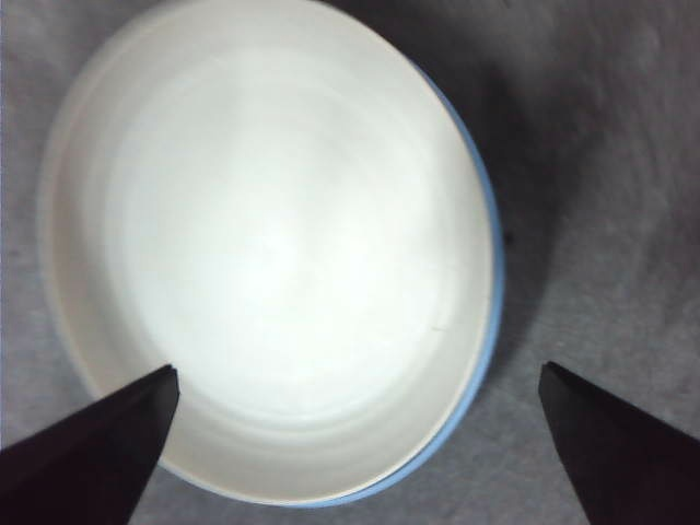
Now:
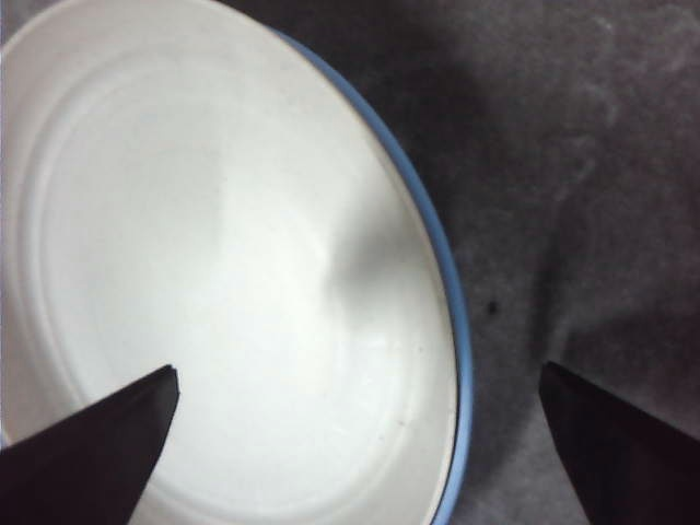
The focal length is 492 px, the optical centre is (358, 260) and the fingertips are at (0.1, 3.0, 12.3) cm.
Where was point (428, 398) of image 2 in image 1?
[461, 305]
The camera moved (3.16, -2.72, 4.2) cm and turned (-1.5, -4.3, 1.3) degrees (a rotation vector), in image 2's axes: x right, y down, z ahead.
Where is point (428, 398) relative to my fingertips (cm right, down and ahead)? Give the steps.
In image 1: (461, 305)
Lens distortion: small
With the camera's turn undone = (461, 305) rotated by (1.5, 4.3, -1.3) degrees = (501, 290)
Parallax in y = 290 − 398 = -108 px
Pixels from centre = 290 − 260 = 30 px
Depth = (focal length × move down − pixels from centre × move ahead) ÷ parallax = (492 × (-2.72) − 30 × 4.2) ÷ (-108) = (-1338.24 − 126) ÷ (-108) = -1464.24 ÷ (-108) = 13.6 cm
Right of the camera = (x − centre x) × depth ÷ focal length = (428 − 358) × 13.6 ÷ 492 = 1.9 cm
Down from the camera = (y − centre y) × depth ÷ focal length = (398 − 260) × 13.6 ÷ 492 = 3.8 cm
Offset = (right, down, depth) − fingertips = (1.9, 3.8, 13.6) − (0.1, 3.0, 12.3) = (1.8, 0.8, 1.3) cm
Between the fingers? maybe
